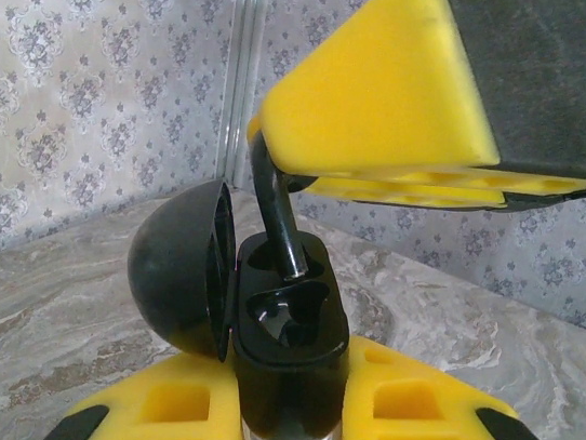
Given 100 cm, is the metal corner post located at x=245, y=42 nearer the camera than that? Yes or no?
yes

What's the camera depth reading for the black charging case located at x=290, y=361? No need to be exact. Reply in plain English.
Maybe 7 cm.

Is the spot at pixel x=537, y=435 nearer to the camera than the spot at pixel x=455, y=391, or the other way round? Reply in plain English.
That's the spot at pixel x=455, y=391.

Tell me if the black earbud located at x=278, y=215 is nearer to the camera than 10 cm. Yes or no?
yes

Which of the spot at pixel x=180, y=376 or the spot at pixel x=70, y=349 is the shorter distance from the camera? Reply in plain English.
Pretty sure it's the spot at pixel x=180, y=376.

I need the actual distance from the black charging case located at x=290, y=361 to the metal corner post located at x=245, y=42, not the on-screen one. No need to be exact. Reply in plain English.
~76 cm

